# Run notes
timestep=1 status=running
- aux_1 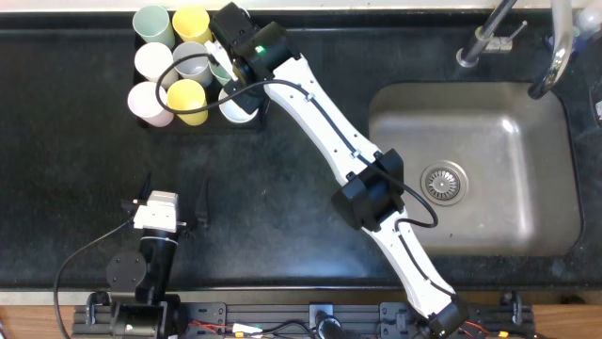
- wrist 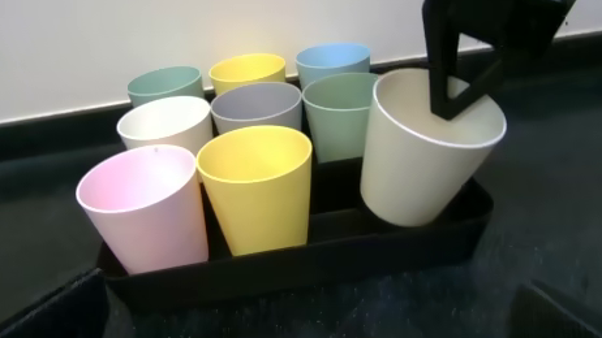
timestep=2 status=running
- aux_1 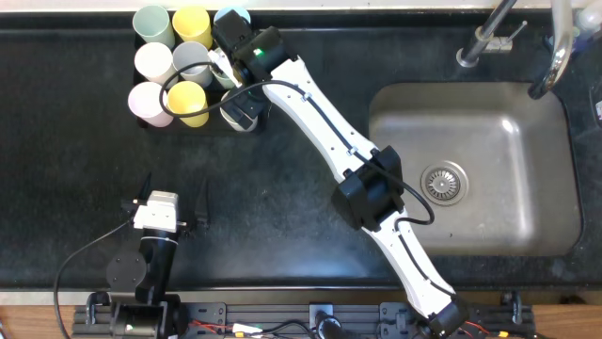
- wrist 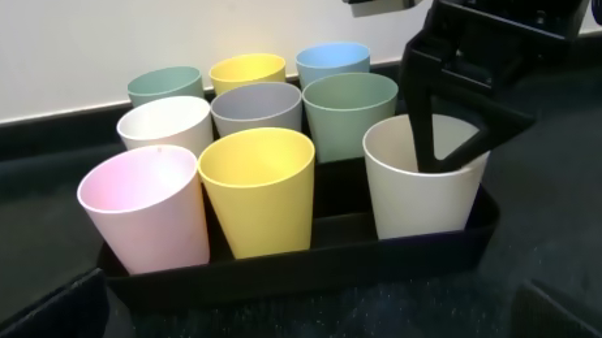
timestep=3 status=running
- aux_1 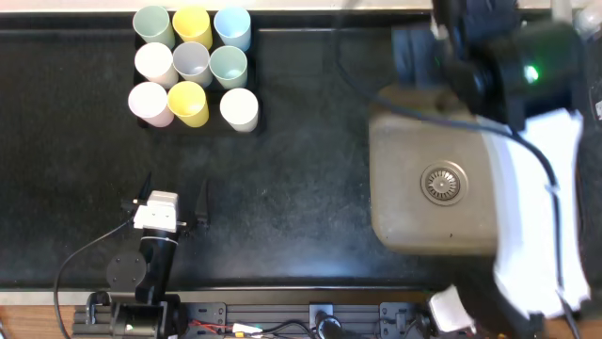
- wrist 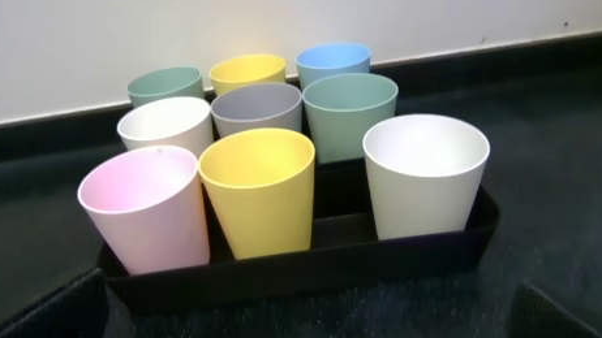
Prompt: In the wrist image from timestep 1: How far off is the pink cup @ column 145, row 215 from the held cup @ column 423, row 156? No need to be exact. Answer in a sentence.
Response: The vector from the held cup @ column 423, row 156 to the pink cup @ column 145, row 215 has a length of 6 in.

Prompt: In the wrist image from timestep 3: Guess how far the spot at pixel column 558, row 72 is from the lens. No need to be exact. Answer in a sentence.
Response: The estimated depth of the spot at pixel column 558, row 72 from the camera is 23 in.

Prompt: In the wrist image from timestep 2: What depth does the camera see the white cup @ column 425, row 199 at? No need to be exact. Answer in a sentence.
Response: The white cup @ column 425, row 199 appears at a camera distance of 10 in.

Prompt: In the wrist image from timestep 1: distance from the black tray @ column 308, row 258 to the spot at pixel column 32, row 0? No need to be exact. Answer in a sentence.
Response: The 3D distance between the black tray @ column 308, row 258 and the spot at pixel column 32, row 0 comes to 17 in.

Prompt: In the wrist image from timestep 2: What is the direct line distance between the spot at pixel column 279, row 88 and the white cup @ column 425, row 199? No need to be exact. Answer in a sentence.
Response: The 3D distance between the spot at pixel column 279, row 88 and the white cup @ column 425, row 199 comes to 8 in.

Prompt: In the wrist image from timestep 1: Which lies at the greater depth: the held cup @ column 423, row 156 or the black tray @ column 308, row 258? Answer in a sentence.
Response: As for the held cup @ column 423, row 156 and the black tray @ column 308, row 258, the farther away is the black tray.

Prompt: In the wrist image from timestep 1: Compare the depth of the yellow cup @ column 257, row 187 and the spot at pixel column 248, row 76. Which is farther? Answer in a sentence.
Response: Checking the yellow cup @ column 257, row 187 against the spot at pixel column 248, row 76, the farther from the camera turns out to be the spot at pixel column 248, row 76.

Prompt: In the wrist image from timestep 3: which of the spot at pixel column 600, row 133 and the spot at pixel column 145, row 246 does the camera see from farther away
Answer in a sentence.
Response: In terms of distance to the camera, between the spot at pixel column 600, row 133 and the spot at pixel column 145, row 246 the larger belongs to the spot at pixel column 600, row 133.

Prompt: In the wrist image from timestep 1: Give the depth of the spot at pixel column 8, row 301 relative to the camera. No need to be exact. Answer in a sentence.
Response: The camera's distance to the spot at pixel column 8, row 301 comes out to 12 in.

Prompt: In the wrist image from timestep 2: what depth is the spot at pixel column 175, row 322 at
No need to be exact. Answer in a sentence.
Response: Seen from the camera, the spot at pixel column 175, row 322 lies at a depth of 11 in.

